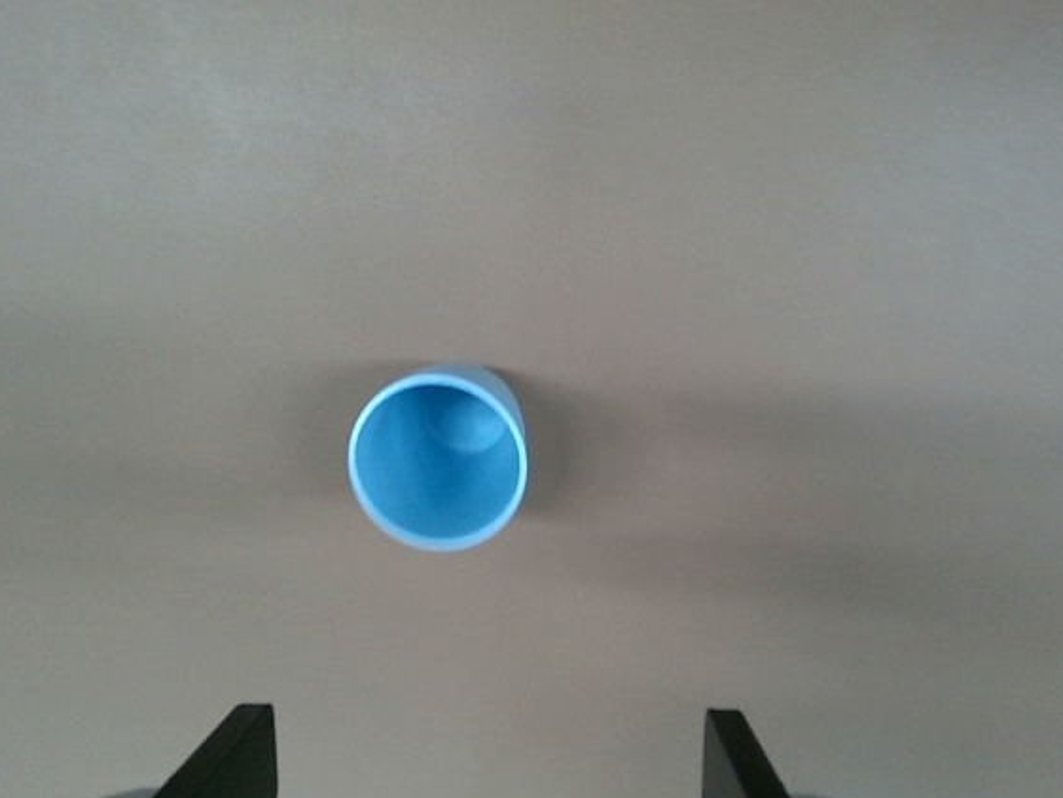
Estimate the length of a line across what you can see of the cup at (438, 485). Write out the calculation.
True span ≈ 8.4 cm
Edge pixels: (438, 366), (438, 550)
Span in pixels = 550 − 366 = 184 px
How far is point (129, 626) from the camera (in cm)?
46.7
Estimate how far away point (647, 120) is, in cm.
37.6
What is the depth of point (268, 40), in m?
0.37
